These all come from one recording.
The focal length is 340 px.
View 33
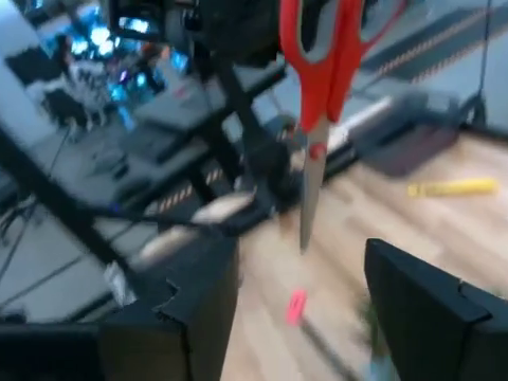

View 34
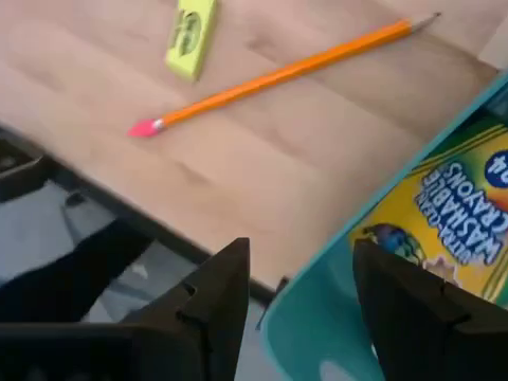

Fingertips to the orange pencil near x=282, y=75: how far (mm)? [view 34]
roughly 121 millimetres

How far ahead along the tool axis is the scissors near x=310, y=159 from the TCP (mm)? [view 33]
roughly 107 millimetres

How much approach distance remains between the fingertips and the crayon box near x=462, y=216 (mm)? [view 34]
roughly 37 millimetres

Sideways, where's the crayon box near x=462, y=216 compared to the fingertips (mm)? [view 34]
70 millimetres to the right

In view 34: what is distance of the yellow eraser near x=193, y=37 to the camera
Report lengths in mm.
roughly 203 millimetres

